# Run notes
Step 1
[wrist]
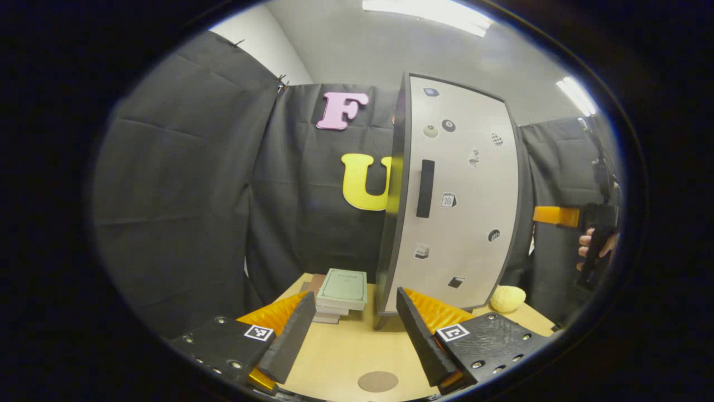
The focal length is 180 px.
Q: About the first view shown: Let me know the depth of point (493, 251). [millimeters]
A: About 378 millimeters
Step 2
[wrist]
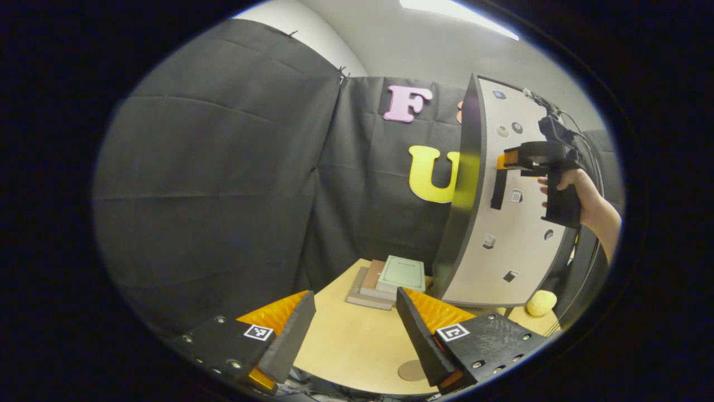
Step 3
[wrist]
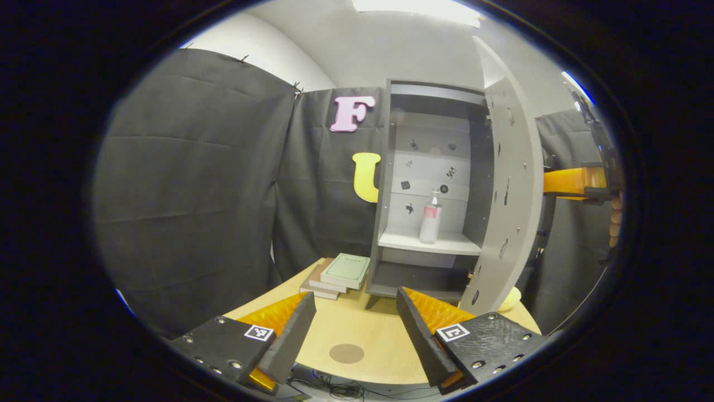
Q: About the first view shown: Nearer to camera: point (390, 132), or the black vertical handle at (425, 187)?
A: The black vertical handle at (425, 187)
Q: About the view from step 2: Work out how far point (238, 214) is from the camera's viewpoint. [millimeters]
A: About 651 millimeters
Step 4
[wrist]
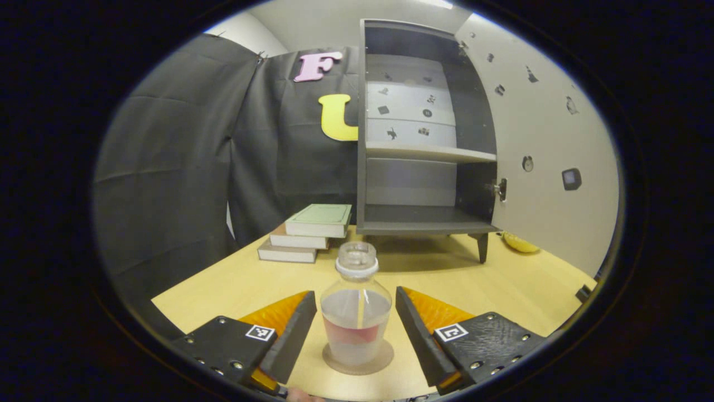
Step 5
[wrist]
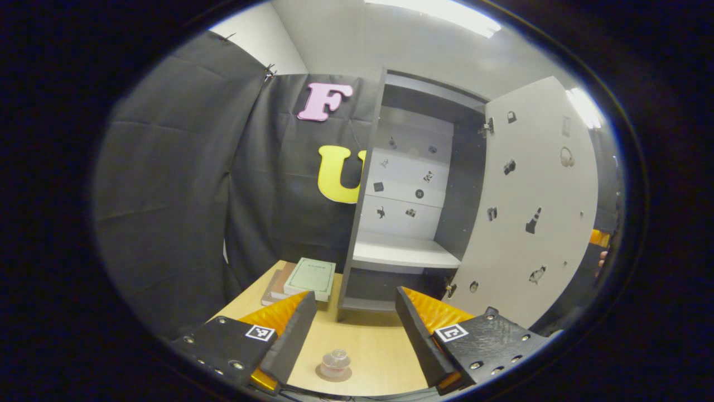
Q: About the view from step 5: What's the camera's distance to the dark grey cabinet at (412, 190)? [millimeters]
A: About 742 millimeters
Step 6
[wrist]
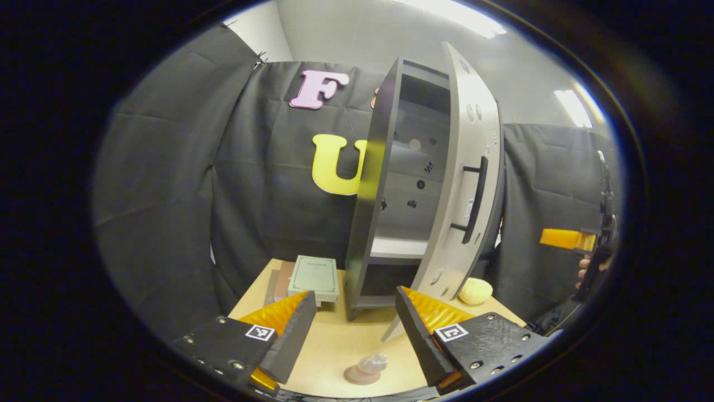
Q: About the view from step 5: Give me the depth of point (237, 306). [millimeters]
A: About 472 millimeters
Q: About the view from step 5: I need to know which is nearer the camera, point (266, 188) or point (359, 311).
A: Point (359, 311)
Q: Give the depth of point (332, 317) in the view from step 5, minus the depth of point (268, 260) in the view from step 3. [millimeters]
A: -438 millimeters
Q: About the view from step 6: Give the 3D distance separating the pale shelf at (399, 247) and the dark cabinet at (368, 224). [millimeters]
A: About 146 millimeters
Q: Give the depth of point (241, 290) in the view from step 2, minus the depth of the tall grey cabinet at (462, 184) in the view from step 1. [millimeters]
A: 289 millimeters
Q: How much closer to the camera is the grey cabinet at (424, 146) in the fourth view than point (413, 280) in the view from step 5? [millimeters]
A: 338 millimeters
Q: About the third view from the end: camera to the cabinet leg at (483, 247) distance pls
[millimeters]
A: About 401 millimeters
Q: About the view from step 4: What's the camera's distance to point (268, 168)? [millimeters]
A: About 838 millimeters
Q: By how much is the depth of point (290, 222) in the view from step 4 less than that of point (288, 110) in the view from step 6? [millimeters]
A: 306 millimeters
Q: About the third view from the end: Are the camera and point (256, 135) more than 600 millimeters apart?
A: Yes
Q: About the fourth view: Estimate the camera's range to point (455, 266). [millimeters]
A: About 429 millimeters
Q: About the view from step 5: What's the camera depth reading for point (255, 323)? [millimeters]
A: About 75 millimeters
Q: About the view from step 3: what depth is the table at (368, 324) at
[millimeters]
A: About 520 millimeters
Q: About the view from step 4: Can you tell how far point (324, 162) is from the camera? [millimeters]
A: About 820 millimeters
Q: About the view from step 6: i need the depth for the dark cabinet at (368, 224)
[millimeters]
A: About 456 millimeters
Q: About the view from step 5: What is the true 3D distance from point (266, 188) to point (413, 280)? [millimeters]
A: About 907 millimeters
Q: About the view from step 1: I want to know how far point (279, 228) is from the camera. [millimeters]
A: About 846 millimeters
